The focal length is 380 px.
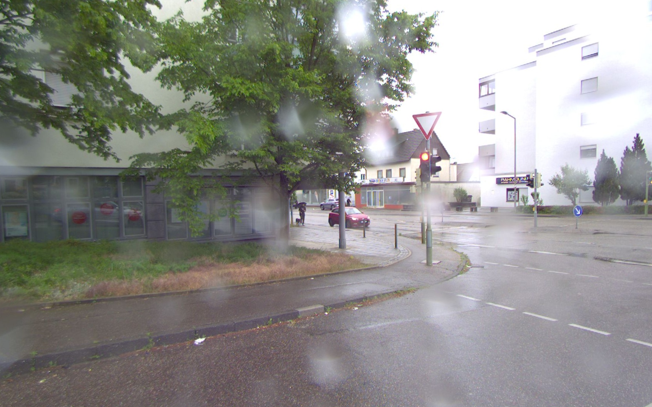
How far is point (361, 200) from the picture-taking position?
56246mm

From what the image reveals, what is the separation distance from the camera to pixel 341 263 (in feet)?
29.8

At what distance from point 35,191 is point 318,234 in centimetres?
1187

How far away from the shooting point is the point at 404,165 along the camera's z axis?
51.3m

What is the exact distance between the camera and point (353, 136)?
965 centimetres

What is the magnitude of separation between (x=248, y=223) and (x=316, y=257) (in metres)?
4.82

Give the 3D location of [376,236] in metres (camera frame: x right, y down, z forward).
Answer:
(2.53, 1.58, 18.93)

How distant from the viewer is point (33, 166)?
379 inches

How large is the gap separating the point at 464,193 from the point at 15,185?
4656cm

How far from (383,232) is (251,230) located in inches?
397

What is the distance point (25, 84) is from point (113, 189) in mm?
5520

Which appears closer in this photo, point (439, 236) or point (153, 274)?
point (153, 274)

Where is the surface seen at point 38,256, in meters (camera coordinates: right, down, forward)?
(-5.54, 0.99, 7.23)

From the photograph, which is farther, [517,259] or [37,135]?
[517,259]

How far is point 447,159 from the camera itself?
54.7 meters

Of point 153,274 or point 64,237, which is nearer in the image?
point 153,274

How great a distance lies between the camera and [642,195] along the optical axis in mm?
28492

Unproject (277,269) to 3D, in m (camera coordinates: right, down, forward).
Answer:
(-0.99, 1.29, 7.62)

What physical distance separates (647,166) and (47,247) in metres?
37.8

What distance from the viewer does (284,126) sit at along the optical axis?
811 centimetres

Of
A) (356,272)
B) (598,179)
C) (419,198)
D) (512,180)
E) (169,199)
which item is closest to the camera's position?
(169,199)

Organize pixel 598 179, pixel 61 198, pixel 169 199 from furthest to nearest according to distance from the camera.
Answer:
pixel 598 179 → pixel 61 198 → pixel 169 199

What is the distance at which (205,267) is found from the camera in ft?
24.4
